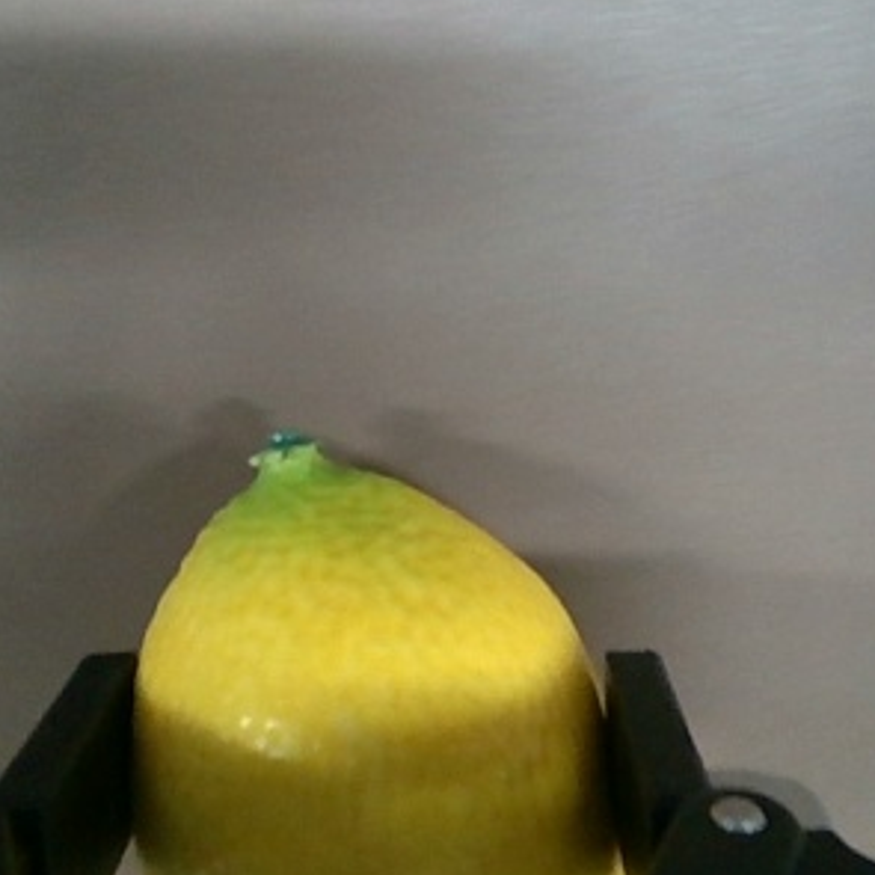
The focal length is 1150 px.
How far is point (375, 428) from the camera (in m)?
0.174
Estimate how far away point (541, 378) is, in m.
0.174
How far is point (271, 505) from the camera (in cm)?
15.1
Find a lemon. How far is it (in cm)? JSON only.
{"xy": [372, 793], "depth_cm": 12.3}
